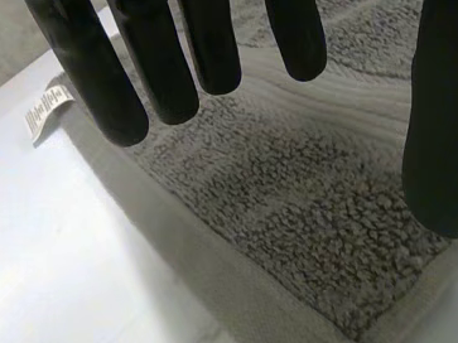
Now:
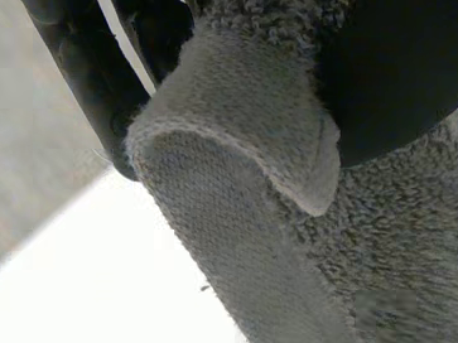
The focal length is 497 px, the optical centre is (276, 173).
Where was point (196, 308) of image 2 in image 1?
[43, 165]
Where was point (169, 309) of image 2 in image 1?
[20, 172]
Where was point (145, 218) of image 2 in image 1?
[28, 107]
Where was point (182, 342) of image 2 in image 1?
[20, 194]
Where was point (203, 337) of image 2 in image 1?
[40, 186]
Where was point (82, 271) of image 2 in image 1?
out of view
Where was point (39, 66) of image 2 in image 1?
out of view
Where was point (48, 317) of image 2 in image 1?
out of view
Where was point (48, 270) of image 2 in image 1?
out of view
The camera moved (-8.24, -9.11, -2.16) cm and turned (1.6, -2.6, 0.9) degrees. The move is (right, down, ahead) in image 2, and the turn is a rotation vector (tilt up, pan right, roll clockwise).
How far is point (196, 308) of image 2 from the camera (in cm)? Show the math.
Same point in image 1: (43, 165)
Lens distortion: small
Corrected for the turn = (43, 165) rotated by (-1.6, 2.6, -0.9) degrees = (70, 182)
Shift in x = 70 - 196 = -126 px
Pixels from centre = 70 - 276 = -206 px
Depth = (focal length × move right - pixels from centre × move ahead) / shift = (497 × (-8.24) - (-206) × (-2.16)) / (-126) = (-4095.28 - 444.96) / (-126) = -4540.24 / (-126) = 36.0 cm
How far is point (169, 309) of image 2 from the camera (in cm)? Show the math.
Same point in image 1: (20, 172)
Lens distortion: small
Corrected for the turn = (20, 172) rotated by (-1.6, 2.6, -0.9) degrees = (48, 190)
Shift in x = 48 - 169 = -121 px
Pixels from centre = 48 - 276 = -228 px
Depth = (focal length × move right - pixels from centre × move ahead) / shift = (497 × (-8.24) - (-228) × (-2.16)) / (-121) = (-4095.28 - 492.48) / (-121) = -4587.76 / (-121) = 37.9 cm
